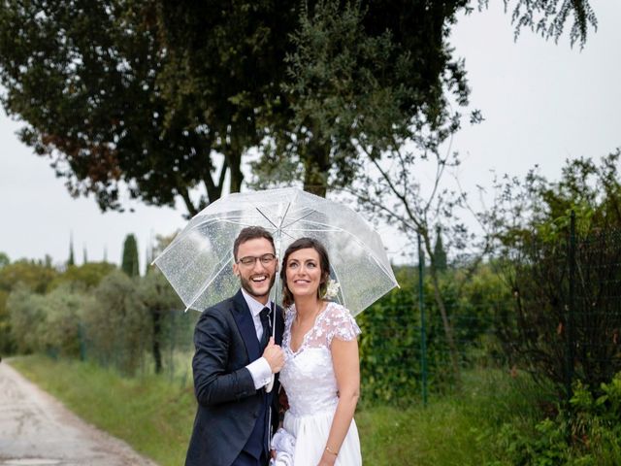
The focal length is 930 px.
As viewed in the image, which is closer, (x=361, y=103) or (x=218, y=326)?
(x=218, y=326)

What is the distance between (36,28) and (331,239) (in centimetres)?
1766

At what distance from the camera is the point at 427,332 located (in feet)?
38.1

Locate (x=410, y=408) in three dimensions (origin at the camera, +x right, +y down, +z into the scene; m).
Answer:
(1.20, 2.09, 11.11)

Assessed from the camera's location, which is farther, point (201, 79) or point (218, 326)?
point (201, 79)

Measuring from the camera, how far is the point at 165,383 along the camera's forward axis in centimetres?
1944

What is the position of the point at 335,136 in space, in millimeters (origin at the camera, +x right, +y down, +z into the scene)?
(336, -1313, 12680)

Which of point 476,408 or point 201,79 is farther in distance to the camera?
point 201,79

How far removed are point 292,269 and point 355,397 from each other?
2.37 feet

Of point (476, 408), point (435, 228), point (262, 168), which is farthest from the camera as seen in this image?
point (262, 168)

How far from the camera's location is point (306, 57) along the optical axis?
12.8 m

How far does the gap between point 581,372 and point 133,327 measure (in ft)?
57.8

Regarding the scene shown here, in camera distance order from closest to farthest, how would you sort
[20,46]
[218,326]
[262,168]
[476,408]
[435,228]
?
[218,326], [476,408], [435,228], [262,168], [20,46]

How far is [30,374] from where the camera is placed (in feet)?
124

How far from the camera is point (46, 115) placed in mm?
21609

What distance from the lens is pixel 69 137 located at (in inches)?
884

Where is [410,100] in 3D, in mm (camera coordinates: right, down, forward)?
(1417, -1869, 13164)

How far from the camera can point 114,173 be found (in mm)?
23312

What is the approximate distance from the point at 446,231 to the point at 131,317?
1433 centimetres

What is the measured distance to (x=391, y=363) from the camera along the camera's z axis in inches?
471

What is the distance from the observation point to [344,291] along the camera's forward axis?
5805 mm

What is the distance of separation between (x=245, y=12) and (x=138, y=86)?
7.22m

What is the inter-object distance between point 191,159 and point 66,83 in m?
3.38
